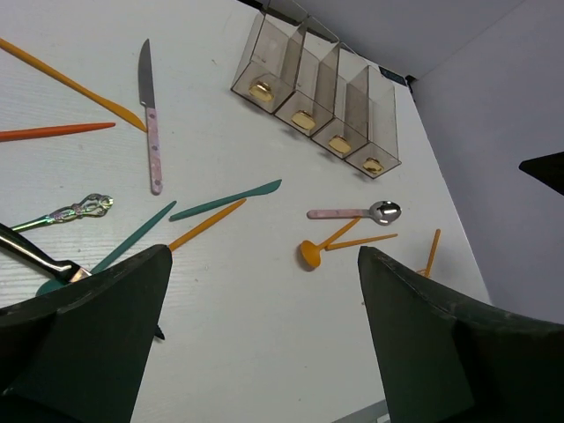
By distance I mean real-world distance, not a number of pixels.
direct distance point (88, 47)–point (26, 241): 25.8 centimeters.
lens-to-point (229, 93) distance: 53.0 centimeters.
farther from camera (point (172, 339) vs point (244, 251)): Point (244, 251).
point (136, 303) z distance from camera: 11.6 centimeters.
